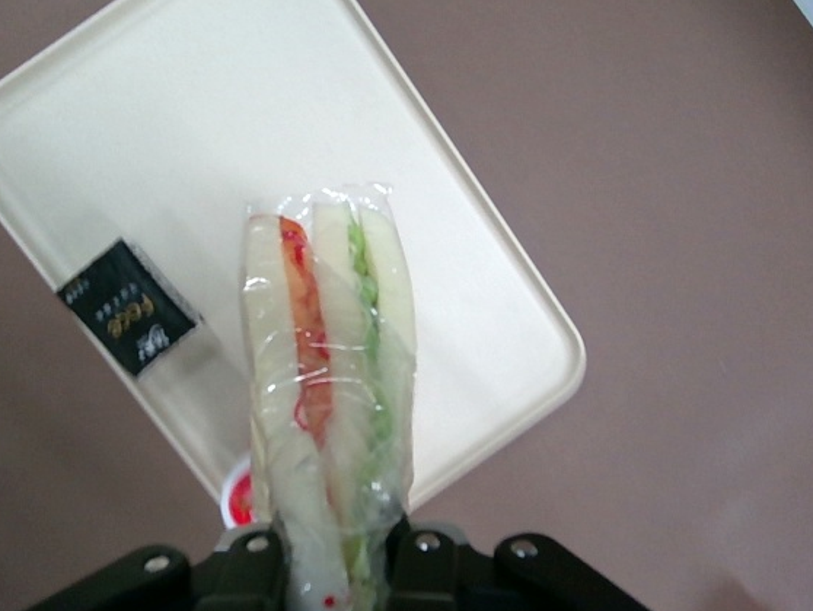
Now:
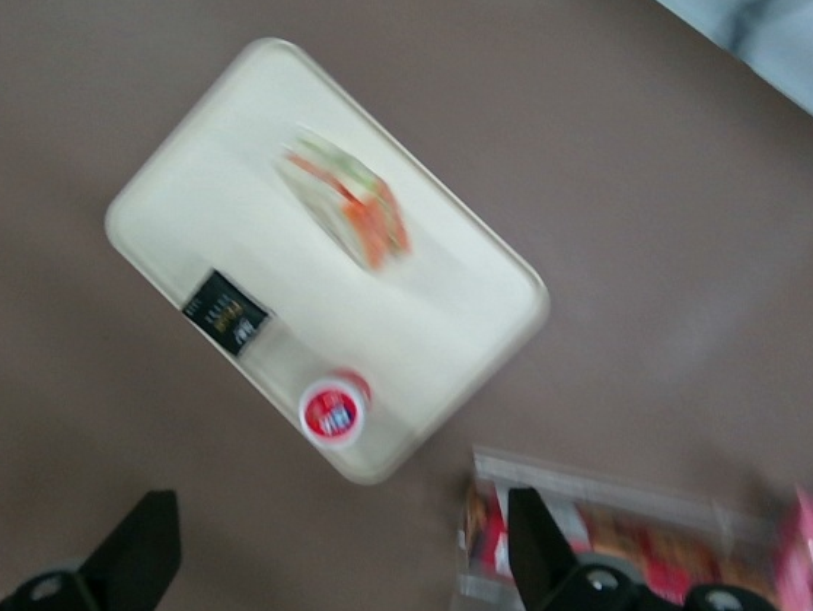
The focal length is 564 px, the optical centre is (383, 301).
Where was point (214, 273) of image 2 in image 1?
[119, 243]
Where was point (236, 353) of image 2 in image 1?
[136, 373]
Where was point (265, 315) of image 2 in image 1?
[191, 325]
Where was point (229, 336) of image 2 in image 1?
[128, 346]
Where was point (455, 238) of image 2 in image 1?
[480, 261]
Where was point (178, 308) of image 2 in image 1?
[52, 286]
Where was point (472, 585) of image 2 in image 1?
out of view
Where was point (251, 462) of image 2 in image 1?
[129, 526]
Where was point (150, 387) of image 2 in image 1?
out of view
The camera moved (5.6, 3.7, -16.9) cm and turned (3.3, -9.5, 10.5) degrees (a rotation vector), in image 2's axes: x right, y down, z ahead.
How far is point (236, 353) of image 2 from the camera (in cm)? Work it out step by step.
In image 1: (136, 373)
Lens distortion: small
Corrected for the turn = (136, 373) rotated by (-3.3, 9.5, -10.5) degrees = (257, 435)
Shift in y = 435 − 353 = 82 px
Pixels from centre = 435 − 301 = 134 px
Depth = (focal length × move down − pixels from centre × move ahead) ÷ shift = (564 × 3.7 − 134 × (-16.9)) ÷ 82 = (2086.8 − (-2264.6)) ÷ 82 = 4351.4 ÷ 82 = 53.1 cm
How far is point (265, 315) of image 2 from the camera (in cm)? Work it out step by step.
In image 1: (191, 325)
Lens distortion: small
Corrected for the turn = (191, 325) rotated by (-3.3, 9.5, -10.5) degrees = (300, 381)
Shift in y = 381 − 315 = 66 px
Pixels from centre = 381 − 301 = 80 px
Depth = (focal length × move down − pixels from centre × move ahead) ÷ shift = (564 × 3.7 − 80 × (-16.9)) ÷ 66 = (2086.8 − (-1352)) ÷ 66 = 3438.8 ÷ 66 = 52.1 cm
